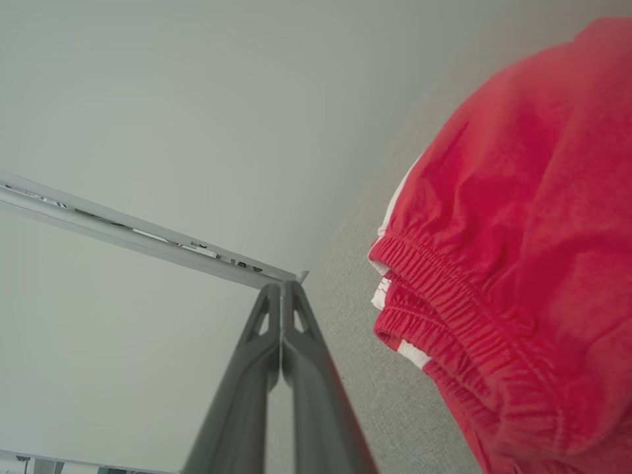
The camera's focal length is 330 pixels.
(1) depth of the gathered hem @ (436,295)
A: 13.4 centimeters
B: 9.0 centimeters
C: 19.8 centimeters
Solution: A
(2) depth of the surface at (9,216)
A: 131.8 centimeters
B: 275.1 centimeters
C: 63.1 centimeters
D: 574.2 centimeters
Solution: C
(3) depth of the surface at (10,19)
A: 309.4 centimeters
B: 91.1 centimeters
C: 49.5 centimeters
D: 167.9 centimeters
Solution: C
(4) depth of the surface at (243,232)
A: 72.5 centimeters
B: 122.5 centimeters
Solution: A
